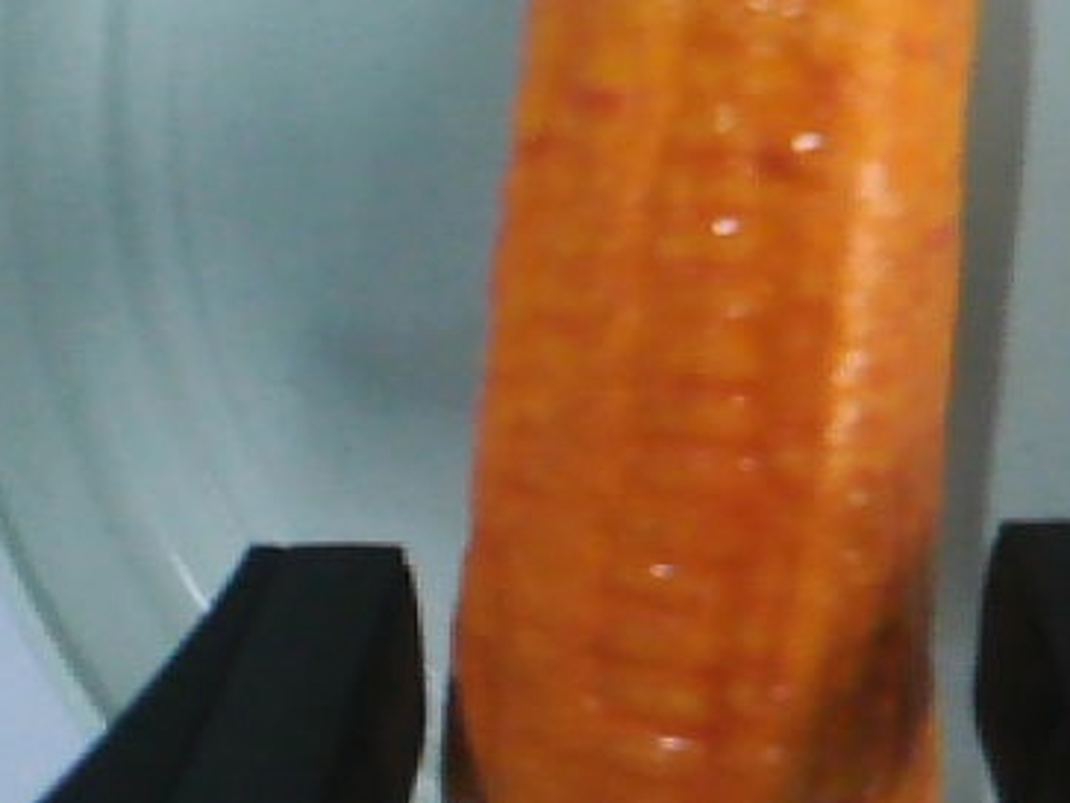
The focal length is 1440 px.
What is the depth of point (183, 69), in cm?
16.9
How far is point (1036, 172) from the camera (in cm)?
14.5
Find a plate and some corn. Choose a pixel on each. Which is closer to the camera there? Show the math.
Plate: pixel (177, 166), depth ≈ 17.1 cm
Corn: pixel (721, 313), depth ≈ 11.4 cm
Comparison: 11.4 < 17.1
Answer: corn
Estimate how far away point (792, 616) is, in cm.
11.5
